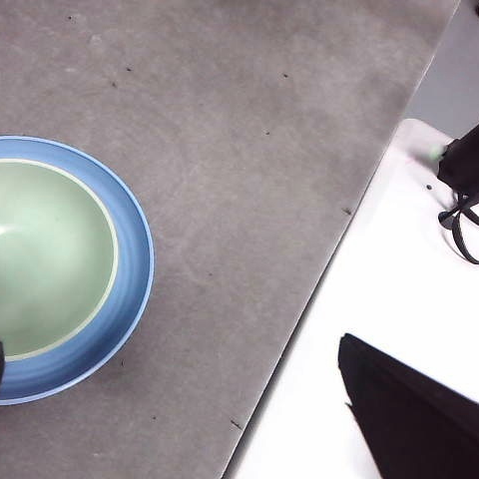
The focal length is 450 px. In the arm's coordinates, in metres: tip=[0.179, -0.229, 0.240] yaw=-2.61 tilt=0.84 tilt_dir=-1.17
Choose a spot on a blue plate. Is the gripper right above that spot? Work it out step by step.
Blue plate: pixel (33, 378)
Spot straight below the gripper: (130, 425)
Offset right in the image ≈ -0.067 m
Offset up in the image ≈ 0.028 m
Image right, in the arm's axes = (cos(yaw), sin(yaw)) = (cos(-2.61), sin(-2.61)) = (-0.862, -0.507)
Image up, in the arm's axes = (-sin(yaw), cos(yaw)) = (0.507, -0.862)
Move = offset right × image right + offset up × image up = -0.067 × (-0.862, -0.507) + 0.028 × (0.507, -0.862) = (0.072, 0.010) m
New position = tip + move = (0.179, -0.229) + (0.072, 0.010) = (0.251, -0.219) m
Length of the move = √(0.072² + 0.010²) = 0.073 m
Lined up (within 0.02 m)? 0.073 ≥ 0.02, so no
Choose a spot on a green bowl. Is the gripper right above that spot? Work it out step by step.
Green bowl: pixel (4, 246)
Spot straight below the gripper: (130, 425)
Offset right in the image ≈ -0.102 m
Offset up in the image ≈ 0.126 m
Image right, in the arm's axes = (cos(yaw), sin(yaw)) = (cos(-2.61), sin(-2.61)) = (-0.862, -0.507)
Image up, in the arm's axes = (-sin(yaw), cos(yaw)) = (0.507, -0.862)
Move = offset right × image right + offset up × image up = -0.102 × (-0.862, -0.507) + 0.126 × (0.507, -0.862) = (0.152, -0.057) m
New position = tip + move = (0.179, -0.229) + (0.152, -0.057) = (0.331, -0.286) m
Length of the move = √(0.152² + (-0.057)²) = 0.162 m
Lined up (within 0.02 m)? 0.162 ≥ 0.02, so no
